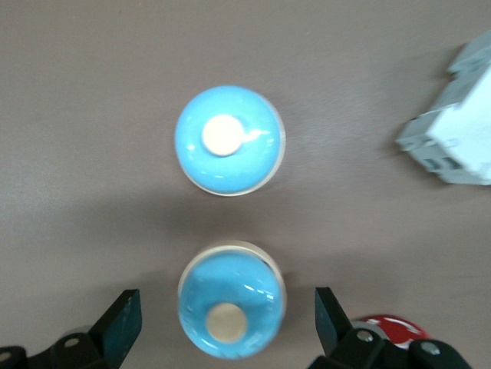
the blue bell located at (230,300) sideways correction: Right by 2 millimeters
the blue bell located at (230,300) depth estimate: 151 millimeters
